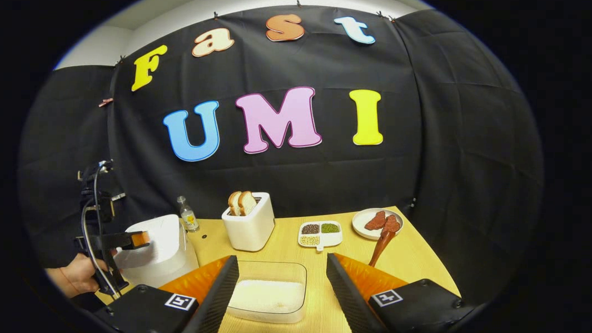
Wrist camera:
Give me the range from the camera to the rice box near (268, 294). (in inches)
12.8 in

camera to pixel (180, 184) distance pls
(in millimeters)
778 mm

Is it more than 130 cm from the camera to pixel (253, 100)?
No

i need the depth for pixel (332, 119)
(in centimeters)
78.9 cm

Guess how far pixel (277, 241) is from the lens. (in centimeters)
59.1 cm

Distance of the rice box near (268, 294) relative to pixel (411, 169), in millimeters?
958 mm

